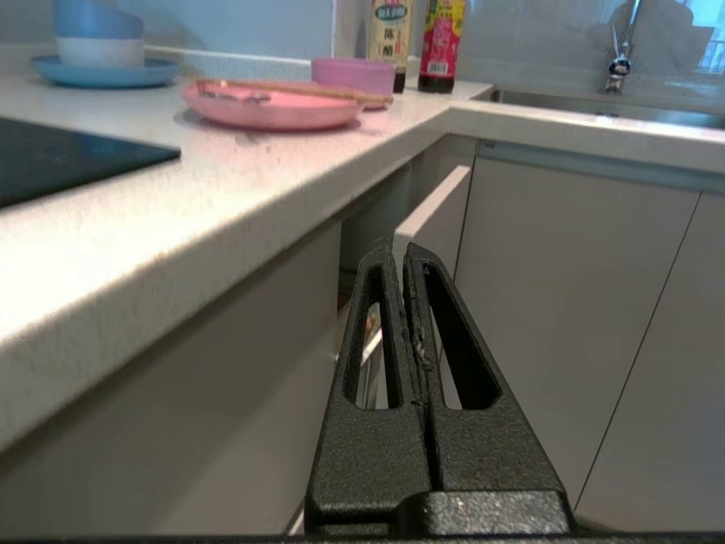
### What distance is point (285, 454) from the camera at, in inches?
19.1 inches.

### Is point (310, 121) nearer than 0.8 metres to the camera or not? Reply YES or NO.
YES.

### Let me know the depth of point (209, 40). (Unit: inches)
31.5 inches.

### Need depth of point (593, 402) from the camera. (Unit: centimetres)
88.3 centimetres.

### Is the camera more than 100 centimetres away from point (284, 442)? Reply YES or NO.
NO.

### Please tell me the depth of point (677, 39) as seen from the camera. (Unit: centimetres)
106.8 centimetres.

